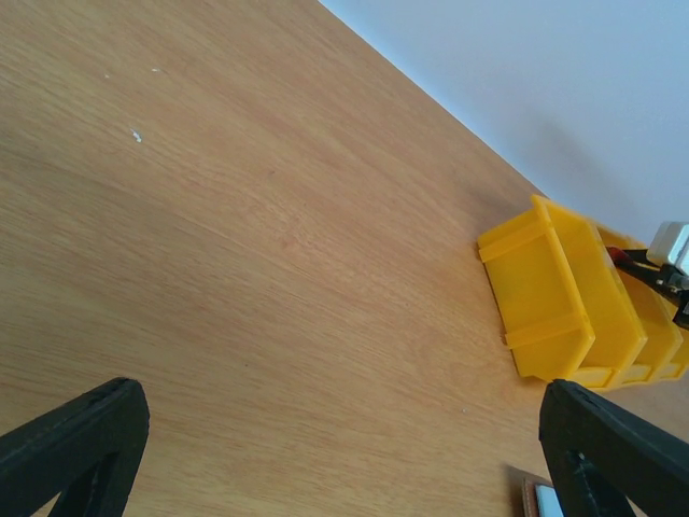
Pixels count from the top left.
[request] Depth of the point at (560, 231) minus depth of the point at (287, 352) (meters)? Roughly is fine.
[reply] 0.20 meters, approximately.
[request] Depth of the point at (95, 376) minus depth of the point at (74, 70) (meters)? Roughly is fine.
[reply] -0.06 meters, approximately.
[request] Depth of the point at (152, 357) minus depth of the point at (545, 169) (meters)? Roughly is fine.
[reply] -0.45 meters, approximately.
